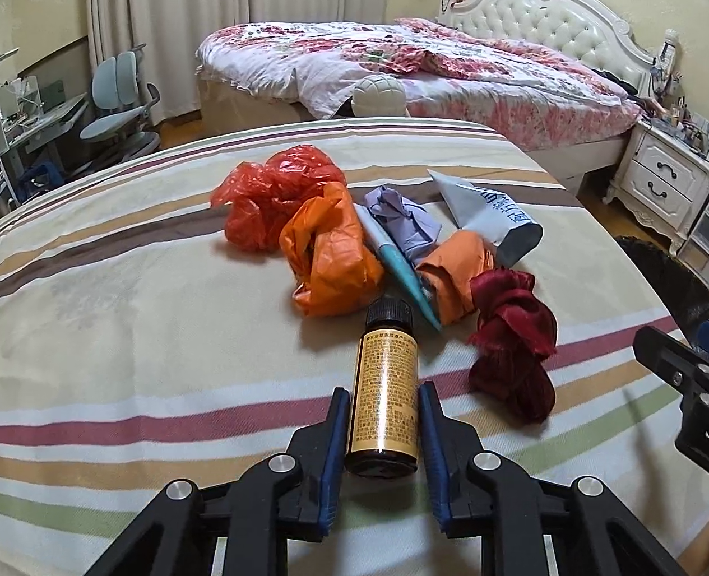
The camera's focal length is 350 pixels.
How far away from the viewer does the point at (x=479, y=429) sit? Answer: about 11.7 cm
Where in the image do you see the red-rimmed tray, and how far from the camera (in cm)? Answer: not in this picture
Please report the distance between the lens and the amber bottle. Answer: about 10.7 cm
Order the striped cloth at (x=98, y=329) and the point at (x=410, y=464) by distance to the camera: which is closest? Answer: the point at (x=410, y=464)
